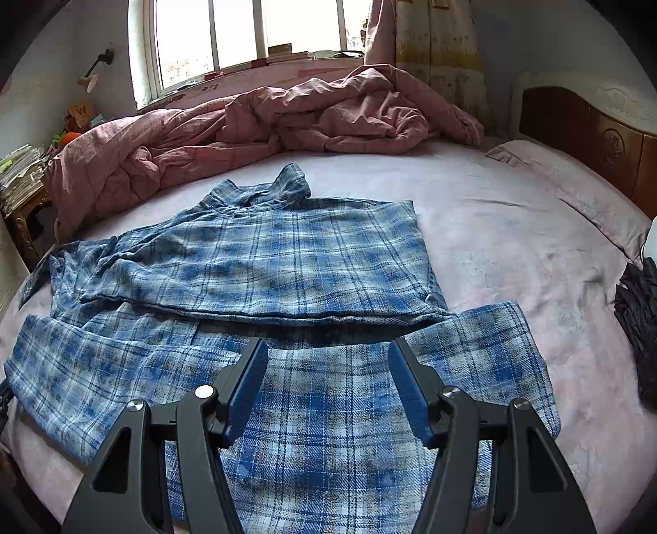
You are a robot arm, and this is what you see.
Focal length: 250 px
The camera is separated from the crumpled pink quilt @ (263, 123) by 638mm.
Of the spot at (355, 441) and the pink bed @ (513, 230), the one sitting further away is the pink bed @ (513, 230).
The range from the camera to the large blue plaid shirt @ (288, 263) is 288mm.
